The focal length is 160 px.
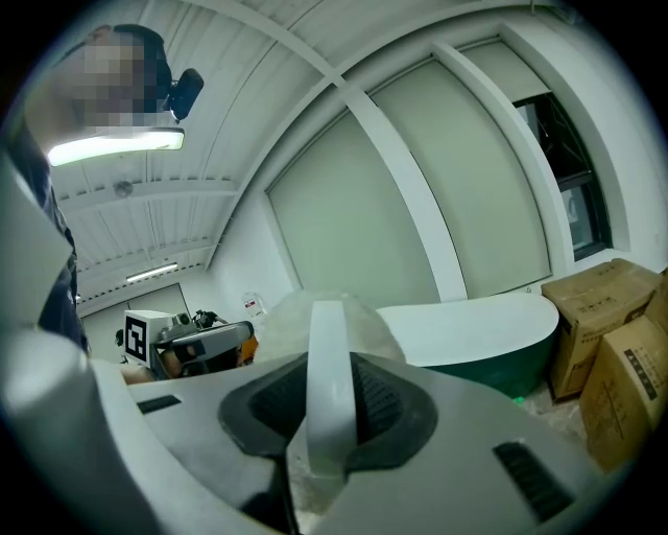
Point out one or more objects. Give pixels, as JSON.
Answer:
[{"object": "boxes", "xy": [616, 345]}, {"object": "bathtub", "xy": [480, 329]}]

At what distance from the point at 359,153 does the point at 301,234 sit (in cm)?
105.1

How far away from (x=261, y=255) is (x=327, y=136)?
1657mm

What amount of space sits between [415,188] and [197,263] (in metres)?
4.940

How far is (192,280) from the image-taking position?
131.38 inches

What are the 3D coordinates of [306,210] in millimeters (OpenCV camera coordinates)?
(-314, -658, 1659)

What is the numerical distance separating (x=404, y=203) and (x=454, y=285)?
0.733 metres

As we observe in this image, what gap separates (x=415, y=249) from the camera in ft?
3.883

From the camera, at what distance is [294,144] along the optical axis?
135.6cm

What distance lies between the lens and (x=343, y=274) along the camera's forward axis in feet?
5.259

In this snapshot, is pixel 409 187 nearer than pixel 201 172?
Yes

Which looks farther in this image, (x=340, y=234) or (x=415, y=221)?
(x=340, y=234)

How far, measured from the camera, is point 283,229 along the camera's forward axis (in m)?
1.920

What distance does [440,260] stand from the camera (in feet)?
3.199

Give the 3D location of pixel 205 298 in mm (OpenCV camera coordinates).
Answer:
(-3456, 751, 3461)

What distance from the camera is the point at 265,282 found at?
214.9cm

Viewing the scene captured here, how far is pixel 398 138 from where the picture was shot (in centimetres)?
89.2

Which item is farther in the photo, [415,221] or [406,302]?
[406,302]
